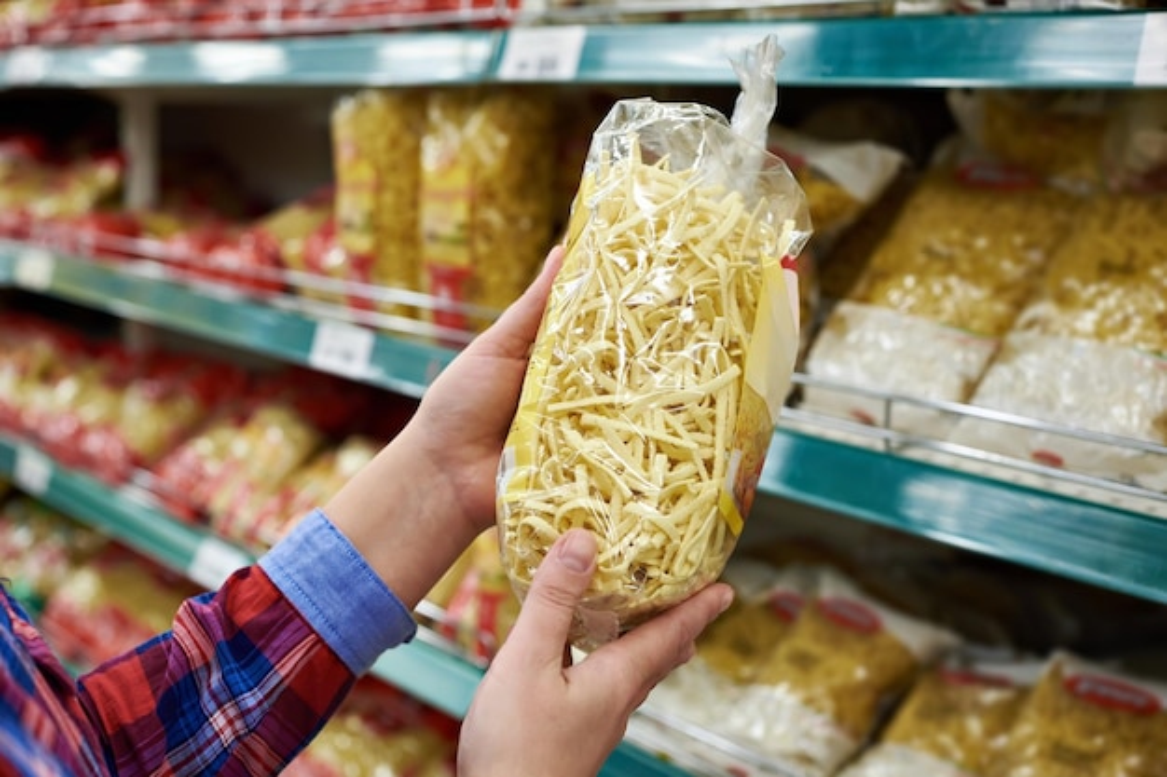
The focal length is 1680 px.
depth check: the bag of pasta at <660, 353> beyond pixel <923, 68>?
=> No.
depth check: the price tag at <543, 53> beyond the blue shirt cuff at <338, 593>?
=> Yes.
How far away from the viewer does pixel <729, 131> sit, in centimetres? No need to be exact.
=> 81 cm, roughly.
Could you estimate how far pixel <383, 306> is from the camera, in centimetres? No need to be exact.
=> Pixel <383, 306> sits about 132 cm away.
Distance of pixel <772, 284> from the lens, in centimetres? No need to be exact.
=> I'd estimate 78 cm.
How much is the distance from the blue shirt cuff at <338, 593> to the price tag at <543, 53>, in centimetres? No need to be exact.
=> ~38 cm
